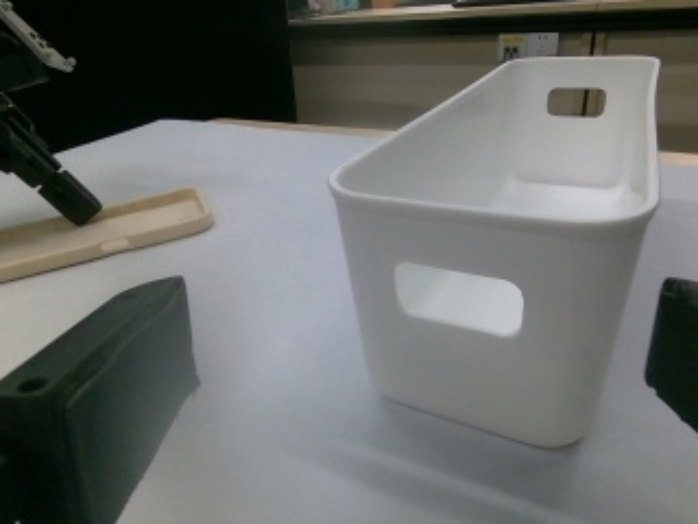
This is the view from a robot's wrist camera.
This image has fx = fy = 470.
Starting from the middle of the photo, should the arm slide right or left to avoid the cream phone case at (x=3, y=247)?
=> Right
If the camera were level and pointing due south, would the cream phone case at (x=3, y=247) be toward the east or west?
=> East
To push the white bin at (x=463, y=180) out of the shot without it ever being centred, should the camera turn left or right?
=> Left
